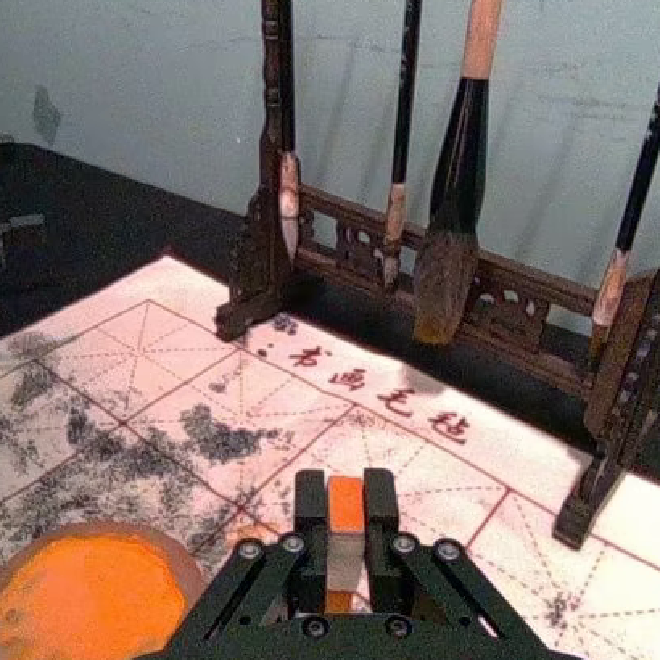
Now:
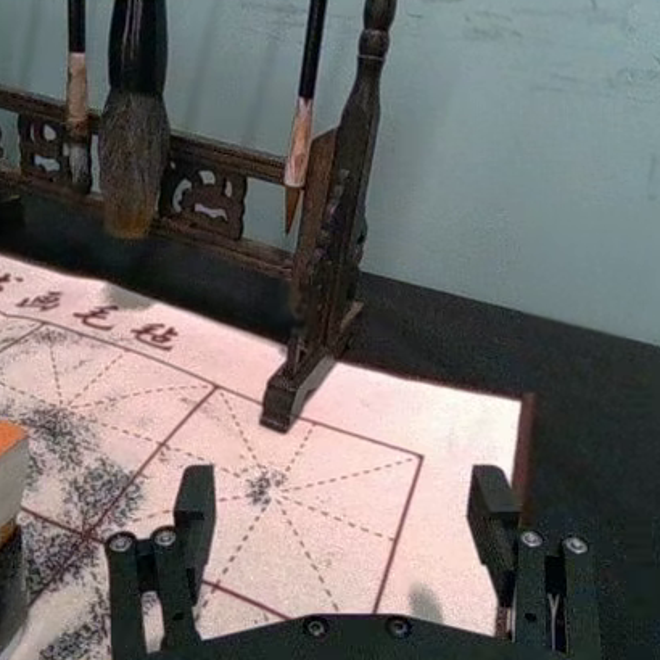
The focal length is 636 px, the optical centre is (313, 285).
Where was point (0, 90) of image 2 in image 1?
[323, 200]
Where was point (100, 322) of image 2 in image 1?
[401, 407]
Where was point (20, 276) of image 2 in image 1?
[328, 349]
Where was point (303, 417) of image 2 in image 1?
[594, 535]
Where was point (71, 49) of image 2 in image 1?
[394, 179]
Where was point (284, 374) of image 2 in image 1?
[580, 495]
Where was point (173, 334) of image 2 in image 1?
[465, 425]
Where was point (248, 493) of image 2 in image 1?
[546, 614]
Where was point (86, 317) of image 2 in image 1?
[388, 401]
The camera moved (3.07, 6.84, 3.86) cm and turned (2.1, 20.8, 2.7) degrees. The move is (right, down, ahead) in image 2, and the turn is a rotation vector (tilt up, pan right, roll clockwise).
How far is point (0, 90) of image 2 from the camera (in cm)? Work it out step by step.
In image 1: (323, 200)
Lens distortion: small
Corrected for the turn = (323, 200) rotated by (-2.1, -20.8, -2.7) degrees = (79, 224)
Parallax in y = 224 - 90 = 134 px
Pixels from centre = 224 - 285 = -61 px
Depth = (focal length * move down - pixels from centre * move ahead) / parallax = (636 * 6.84 - (-61) * 3.86) / 134 = (4350.24 - (-235.46)) / 134 = 4585.7 / 134 = 34.2 cm
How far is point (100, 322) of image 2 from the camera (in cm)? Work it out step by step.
In image 1: (401, 407)
Lens distortion: small
Corrected for the turn = (401, 407) rotated by (-2.1, -20.8, -2.7) degrees = (173, 435)
Parallax in y = 435 - 322 = 113 px
Pixels from centre = 435 - 285 = 150 px
Depth = (focal length * move down - pixels from centre * move ahead) / parallax = (636 * 6.84 - 150 * 3.86) / 113 = (4350.24 - 579) / 113 = 3771.24 / 113 = 33.4 cm
